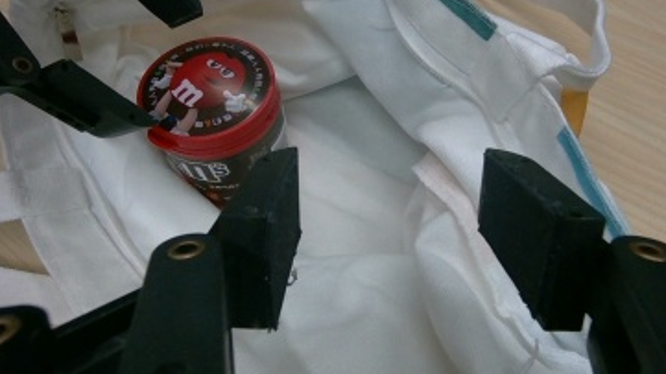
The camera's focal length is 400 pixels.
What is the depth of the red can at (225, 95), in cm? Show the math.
Real size ≈ 6.6 cm
Endpoints: (167, 156), (264, 56)
Size in pixels = √((264 - 167)² + (156 - 56)²) = 139 px
Depth = focal length × real size / size in pixels = 400 × 6.6 / 139 = 19.0 cm
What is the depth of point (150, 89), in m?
0.186
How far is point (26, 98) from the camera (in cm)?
13.1
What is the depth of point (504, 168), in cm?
9.0
